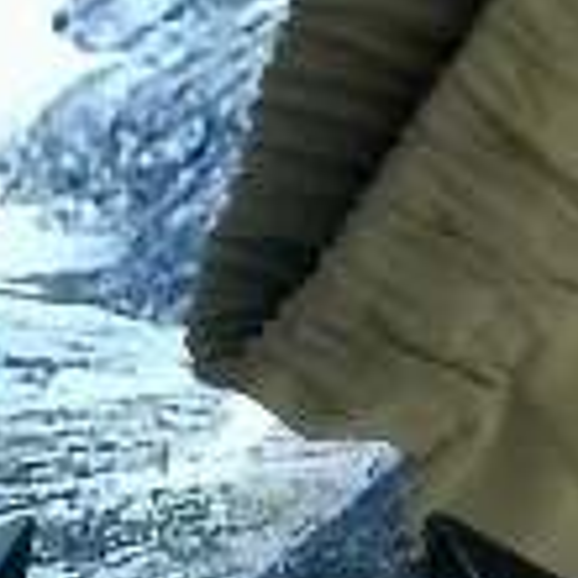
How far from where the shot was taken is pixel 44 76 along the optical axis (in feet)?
0.527

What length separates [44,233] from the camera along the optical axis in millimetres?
169

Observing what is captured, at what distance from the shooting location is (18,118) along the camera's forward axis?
160 mm

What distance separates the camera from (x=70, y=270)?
0.174m

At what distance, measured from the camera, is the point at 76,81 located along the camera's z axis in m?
0.164

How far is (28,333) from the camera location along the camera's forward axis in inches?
6.81

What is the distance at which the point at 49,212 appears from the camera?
16.8 centimetres
